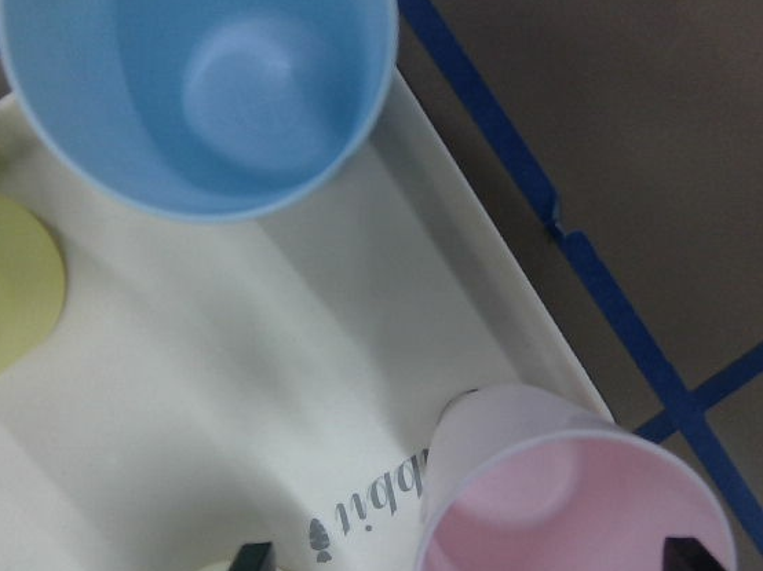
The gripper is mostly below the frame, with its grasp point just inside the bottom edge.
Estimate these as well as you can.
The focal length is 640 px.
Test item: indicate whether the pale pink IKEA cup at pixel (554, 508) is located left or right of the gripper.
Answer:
right
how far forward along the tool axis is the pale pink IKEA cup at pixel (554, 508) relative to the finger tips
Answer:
7.0 centimeters
